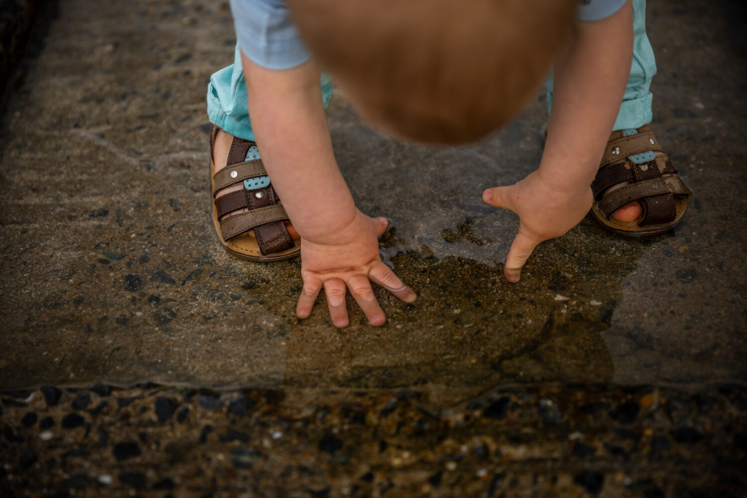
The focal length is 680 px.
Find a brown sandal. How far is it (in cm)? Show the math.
Pixel: (253, 204)
Edge pixels: (216, 127), (268, 260)
Apparent size = sqrt((268 - 216)^2 + (260 - 127)^2) = 143 px
Physical size ≈ 11.5 cm
Distance from the camera = focal length * physical size / apparent size = 680 * 11.5 / 143 = 54.7 cm
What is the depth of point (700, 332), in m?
0.47
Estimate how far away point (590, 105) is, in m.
0.44
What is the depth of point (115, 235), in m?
0.56
